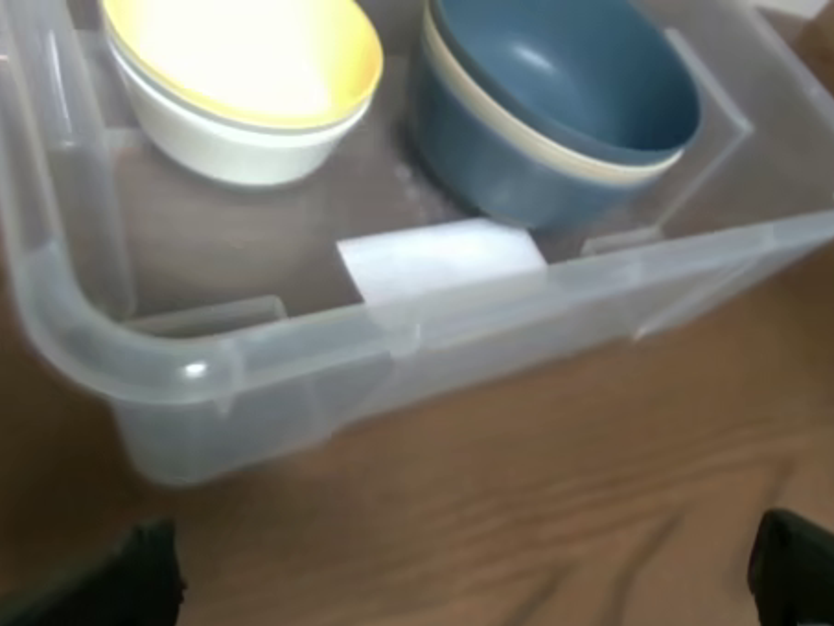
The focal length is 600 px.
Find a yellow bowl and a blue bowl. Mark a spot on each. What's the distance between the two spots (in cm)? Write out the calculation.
Yellow bowl: at (271, 63), depth ~ 30.8 cm
Blue bowl: at (573, 61), depth ~ 38.9 cm
Offset across the image ~ 17.7 cm
Depth offset = 38.9 - 30.8 = 8.1 cm
Straight-line distance = sqrt(offset across the image**2 + depth offset**2) = sqrt(17.7**2 + 8.1**2) = 19.5 cm
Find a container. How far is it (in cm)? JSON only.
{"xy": [194, 310], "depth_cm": 26.1}
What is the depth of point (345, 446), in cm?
25.9
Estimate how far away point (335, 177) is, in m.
0.33
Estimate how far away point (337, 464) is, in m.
0.25
